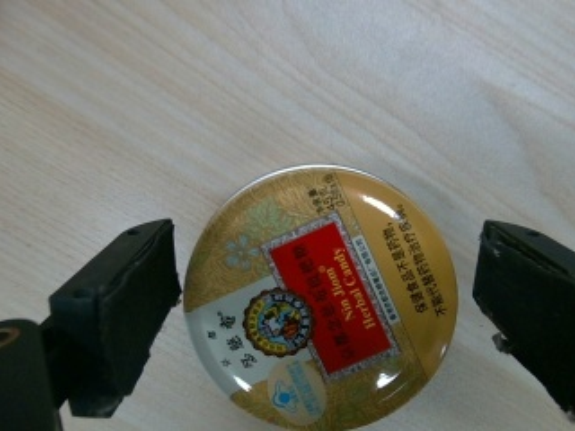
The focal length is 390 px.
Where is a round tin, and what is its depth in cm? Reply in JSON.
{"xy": [320, 293], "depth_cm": 9.7}
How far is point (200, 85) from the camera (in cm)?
11.5
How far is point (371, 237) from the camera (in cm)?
9.6
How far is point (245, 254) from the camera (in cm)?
9.7
